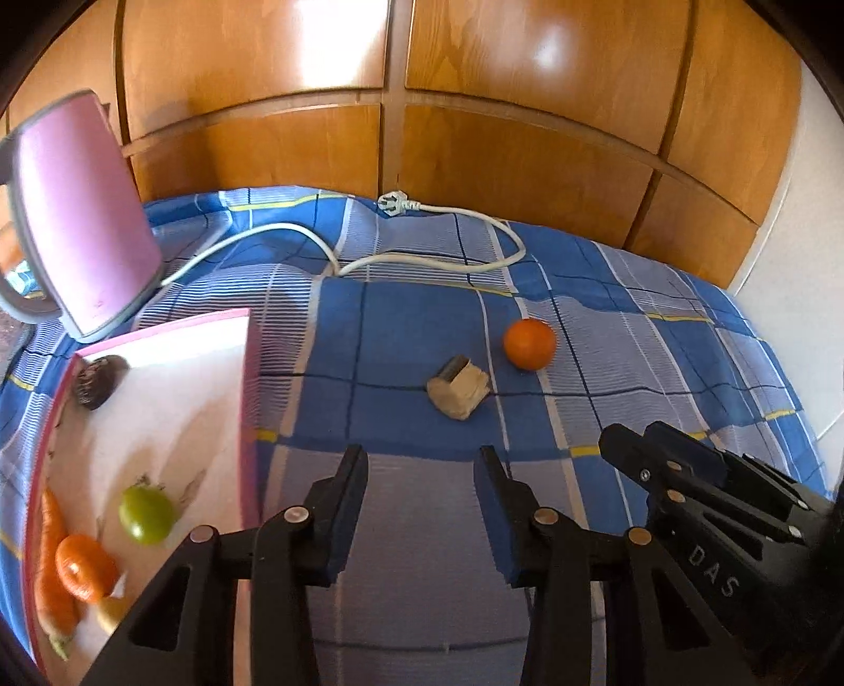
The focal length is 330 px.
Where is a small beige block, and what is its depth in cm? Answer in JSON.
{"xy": [458, 393], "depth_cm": 18.7}
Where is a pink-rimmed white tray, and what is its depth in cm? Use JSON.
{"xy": [169, 370], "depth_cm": 18.7}
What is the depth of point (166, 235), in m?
0.31
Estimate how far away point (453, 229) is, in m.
0.33
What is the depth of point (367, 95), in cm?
27.0
